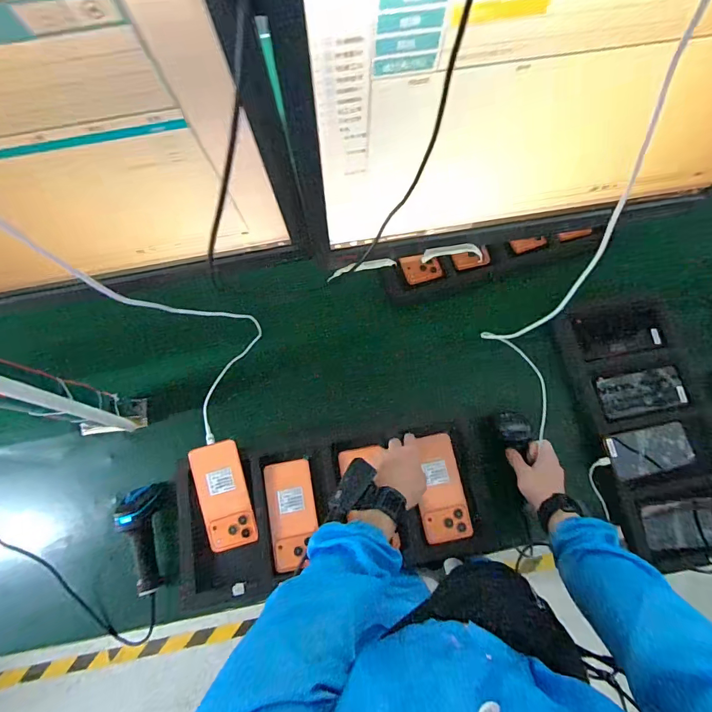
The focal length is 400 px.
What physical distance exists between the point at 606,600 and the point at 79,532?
2.675ft

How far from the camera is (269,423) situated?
673 millimetres

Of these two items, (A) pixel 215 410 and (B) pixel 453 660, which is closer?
(B) pixel 453 660

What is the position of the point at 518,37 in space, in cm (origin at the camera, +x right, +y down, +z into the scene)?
(8.1, -15.9, 19.9)

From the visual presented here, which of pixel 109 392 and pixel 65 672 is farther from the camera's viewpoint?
pixel 65 672

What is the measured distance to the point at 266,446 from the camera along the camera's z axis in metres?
0.665

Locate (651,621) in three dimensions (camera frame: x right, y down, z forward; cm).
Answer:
(28.0, 25.2, 38.0)

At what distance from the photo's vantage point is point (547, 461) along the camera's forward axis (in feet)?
2.063

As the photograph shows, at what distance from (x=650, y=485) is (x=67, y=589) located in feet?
3.300

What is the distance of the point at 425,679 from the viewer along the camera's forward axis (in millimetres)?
346

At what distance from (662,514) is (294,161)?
2.614ft

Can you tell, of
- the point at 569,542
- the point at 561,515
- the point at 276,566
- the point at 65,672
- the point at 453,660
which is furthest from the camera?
the point at 65,672

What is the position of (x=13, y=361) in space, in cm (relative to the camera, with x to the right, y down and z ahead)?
(-45.9, 0.7, 53.6)

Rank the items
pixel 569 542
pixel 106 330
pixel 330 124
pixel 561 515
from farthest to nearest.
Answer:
pixel 106 330 → pixel 561 515 → pixel 569 542 → pixel 330 124

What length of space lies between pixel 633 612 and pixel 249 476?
1.702 feet

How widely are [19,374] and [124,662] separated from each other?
128.1 centimetres

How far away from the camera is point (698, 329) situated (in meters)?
0.767

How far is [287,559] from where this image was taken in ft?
2.047

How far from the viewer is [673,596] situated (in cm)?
39.8

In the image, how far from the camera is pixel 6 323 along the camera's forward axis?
525 mm

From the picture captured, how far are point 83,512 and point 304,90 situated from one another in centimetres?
82.4

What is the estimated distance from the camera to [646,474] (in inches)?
26.87

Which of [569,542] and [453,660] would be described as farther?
[569,542]
